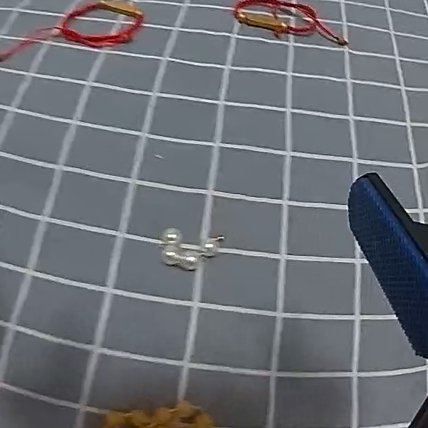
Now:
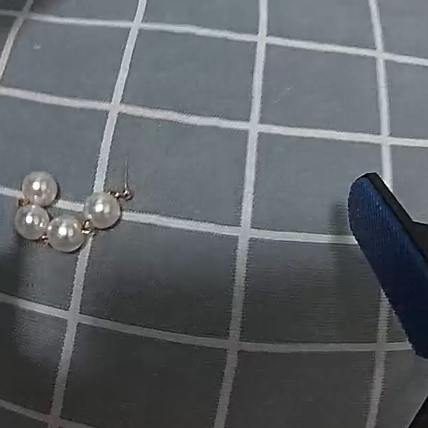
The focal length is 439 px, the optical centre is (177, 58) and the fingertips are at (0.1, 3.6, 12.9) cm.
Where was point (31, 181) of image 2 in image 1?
[167, 233]
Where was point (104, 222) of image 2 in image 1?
[211, 253]
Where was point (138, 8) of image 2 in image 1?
[216, 133]
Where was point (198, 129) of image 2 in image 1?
[256, 203]
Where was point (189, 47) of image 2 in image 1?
[249, 158]
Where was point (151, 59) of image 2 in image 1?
[228, 165]
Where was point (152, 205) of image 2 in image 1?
[235, 244]
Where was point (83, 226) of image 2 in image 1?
[200, 255]
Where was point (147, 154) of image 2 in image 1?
[230, 216]
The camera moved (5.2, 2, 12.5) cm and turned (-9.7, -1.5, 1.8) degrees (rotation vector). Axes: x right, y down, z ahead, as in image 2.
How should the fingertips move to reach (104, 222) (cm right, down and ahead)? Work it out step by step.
Match in image 1: (211, 253)
Lens distortion: significant, but it mostly cancels in the depth
Without the rotation = (211, 253) rotated by (9.7, 1.5, -1.8) degrees = (225, 169)
Parallax in x = 225 - 104 = 121 px
Pixels from centre = 225 - 177 = 48 px
Depth = (focal length * move right - pixels from centre * move ahead) / parallax = (439 * 5.2 - 48 * 12.5) / 121 = (2282.8 - 600) / 121 = 1682.8 / 121 = 13.9 cm
Right of the camera: about -2.5 cm
Down from the camera: about 5.5 cm
Offset = (right, down, depth) - fingertips = (-2.5, 5.5, 13.9) - (0.1, 3.6, 12.9) = (-2.6, 1.9, 1.0) cm
Is that point where the fingertips would close? no
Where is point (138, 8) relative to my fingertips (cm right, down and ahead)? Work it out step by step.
Match in image 1: (216, 133)
Lens distortion: small
Without the rotation = (216, 133) rotated by (9.7, 1.5, -1.8) degrees = (228, 57)
Parallax in x = 228 - 138 = 90 px
Pixels from centre = 228 - 177 = 51 px
Depth = (focal length * move right - pixels from centre * move ahead) / parallax = (439 * 5.2 - 51 * 12.5) / 90 = (2282.8 - 637.5) / 90 = 1645.3 / 90 = 18.3 cm
Right of the camera = (x - centre x) * depth / focal length = (138 - 177) * 18.3 / 439 = -1.6 cm
Down from the camera = (y - centre y) * depth / focal length = (8 - 58) * 18.3 / 439 = -2.1 cm
Offset = (right, down, depth) - fingertips = (-1.6, -2.1, 18.3) - (0.1, 3.6, 12.9) = (-1.7, -5.7, 5.4) cm
Is that point where the fingertips would close? no
